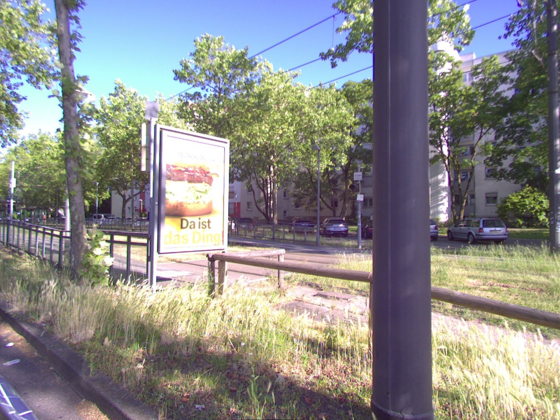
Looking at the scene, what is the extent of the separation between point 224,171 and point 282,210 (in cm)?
4668

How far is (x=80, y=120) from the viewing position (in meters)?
5.41

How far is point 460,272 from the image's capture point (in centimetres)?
862

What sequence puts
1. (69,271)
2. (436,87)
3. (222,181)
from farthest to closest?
1. (69,271)
2. (222,181)
3. (436,87)

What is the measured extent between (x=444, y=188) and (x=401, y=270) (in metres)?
32.4

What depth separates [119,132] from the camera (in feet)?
91.1

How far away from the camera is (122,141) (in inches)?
1113

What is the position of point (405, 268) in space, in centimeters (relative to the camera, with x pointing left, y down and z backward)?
(-322, 147, -904)

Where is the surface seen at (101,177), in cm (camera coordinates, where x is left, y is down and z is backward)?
(2348, -407, -4546)

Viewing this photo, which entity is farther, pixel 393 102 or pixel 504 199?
pixel 504 199

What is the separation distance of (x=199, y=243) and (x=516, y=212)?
118ft

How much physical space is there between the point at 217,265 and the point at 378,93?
27.7 ft

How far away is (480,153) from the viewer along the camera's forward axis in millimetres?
32750

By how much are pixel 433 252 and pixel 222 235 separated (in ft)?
33.0

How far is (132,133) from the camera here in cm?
2802

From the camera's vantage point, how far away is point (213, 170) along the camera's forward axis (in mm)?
6067

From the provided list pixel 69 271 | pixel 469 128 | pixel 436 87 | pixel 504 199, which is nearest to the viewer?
pixel 436 87

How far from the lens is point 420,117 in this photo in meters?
1.93

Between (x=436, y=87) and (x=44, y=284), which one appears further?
(x=44, y=284)

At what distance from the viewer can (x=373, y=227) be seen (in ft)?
77.8

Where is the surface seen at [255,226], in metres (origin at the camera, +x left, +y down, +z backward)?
(1.35, 0.92, -19.40)

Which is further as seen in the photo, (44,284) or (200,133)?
(44,284)

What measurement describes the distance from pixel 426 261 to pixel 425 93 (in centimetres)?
965
